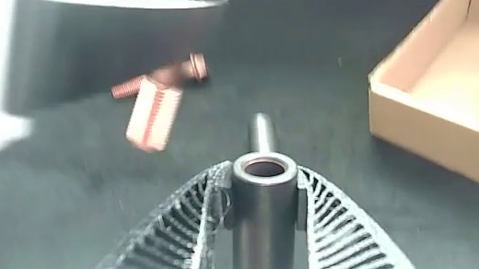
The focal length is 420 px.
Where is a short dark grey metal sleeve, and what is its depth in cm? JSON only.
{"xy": [268, 204], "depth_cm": 11.9}
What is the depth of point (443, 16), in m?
0.300
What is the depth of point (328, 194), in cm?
11.9
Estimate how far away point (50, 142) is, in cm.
32.3
